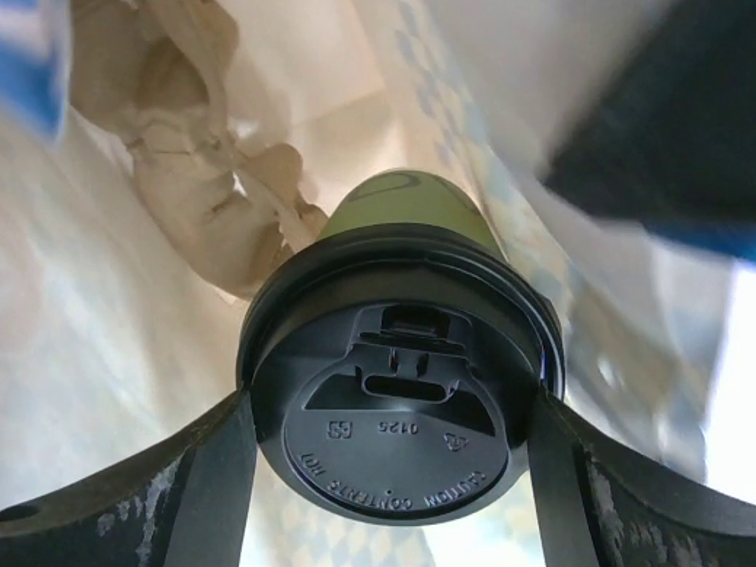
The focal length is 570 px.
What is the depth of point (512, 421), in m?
0.136
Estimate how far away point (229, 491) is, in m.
0.117
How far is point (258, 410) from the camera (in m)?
0.136
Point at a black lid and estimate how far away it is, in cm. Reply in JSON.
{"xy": [399, 350], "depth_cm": 12.7}
